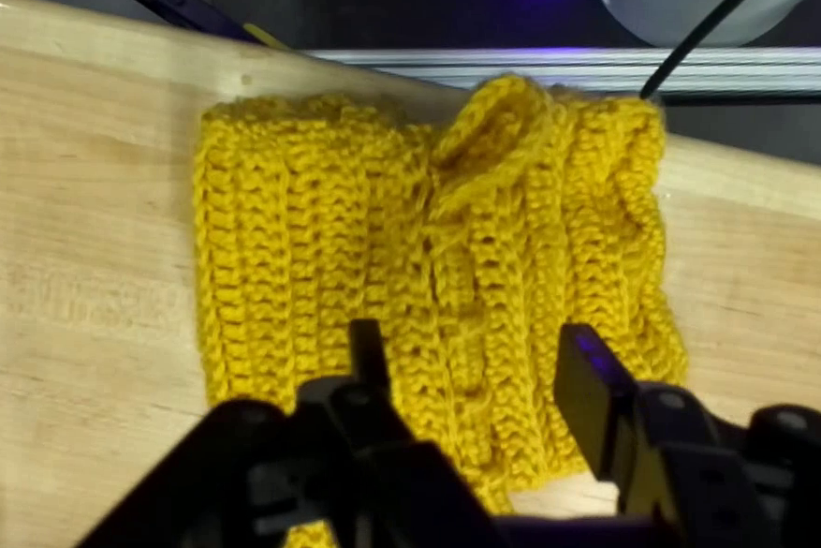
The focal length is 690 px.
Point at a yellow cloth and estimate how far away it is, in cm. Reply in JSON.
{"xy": [469, 230], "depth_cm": 22.4}
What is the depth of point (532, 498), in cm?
28.6
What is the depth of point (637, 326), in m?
0.256
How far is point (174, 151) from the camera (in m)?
0.272
